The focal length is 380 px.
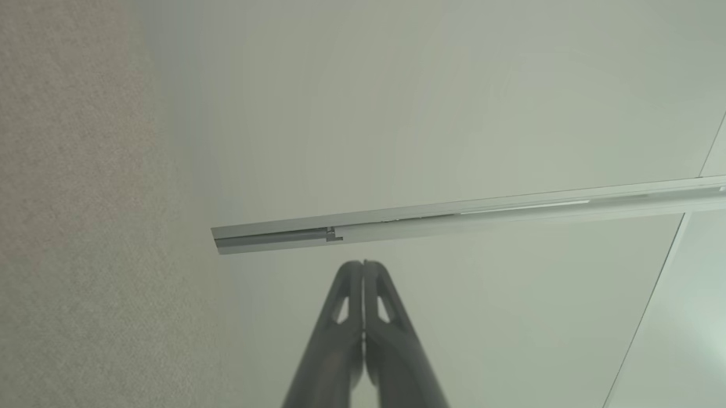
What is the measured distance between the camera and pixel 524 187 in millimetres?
586

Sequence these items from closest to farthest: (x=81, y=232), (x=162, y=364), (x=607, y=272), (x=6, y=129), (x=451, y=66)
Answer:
(x=6, y=129) → (x=81, y=232) → (x=162, y=364) → (x=451, y=66) → (x=607, y=272)

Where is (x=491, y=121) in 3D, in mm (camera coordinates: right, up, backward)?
(179, 114, -545)

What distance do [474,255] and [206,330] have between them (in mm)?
449

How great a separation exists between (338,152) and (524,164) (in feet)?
0.896

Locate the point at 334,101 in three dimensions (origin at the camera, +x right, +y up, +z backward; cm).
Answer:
(-3.7, 13.6, -52.8)

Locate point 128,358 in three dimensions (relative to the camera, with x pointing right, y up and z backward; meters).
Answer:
(-0.147, -0.096, -0.229)

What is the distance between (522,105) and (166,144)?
1.460 ft

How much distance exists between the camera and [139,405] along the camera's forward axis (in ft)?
0.763

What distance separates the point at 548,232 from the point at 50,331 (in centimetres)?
64.7

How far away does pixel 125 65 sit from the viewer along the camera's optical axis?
28.5 cm

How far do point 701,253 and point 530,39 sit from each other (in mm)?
546

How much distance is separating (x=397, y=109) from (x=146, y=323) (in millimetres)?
398

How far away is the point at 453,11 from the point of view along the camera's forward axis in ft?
1.590

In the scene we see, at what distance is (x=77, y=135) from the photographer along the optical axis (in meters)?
0.218

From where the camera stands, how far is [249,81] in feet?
1.716

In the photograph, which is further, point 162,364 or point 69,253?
point 162,364

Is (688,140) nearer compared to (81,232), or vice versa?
(81,232)

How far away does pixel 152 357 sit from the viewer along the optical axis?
25.6cm

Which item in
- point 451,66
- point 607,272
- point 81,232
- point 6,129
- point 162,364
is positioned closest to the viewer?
point 6,129

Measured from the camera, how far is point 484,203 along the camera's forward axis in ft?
1.978

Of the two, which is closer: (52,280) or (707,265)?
(52,280)

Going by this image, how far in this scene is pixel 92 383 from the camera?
0.644ft
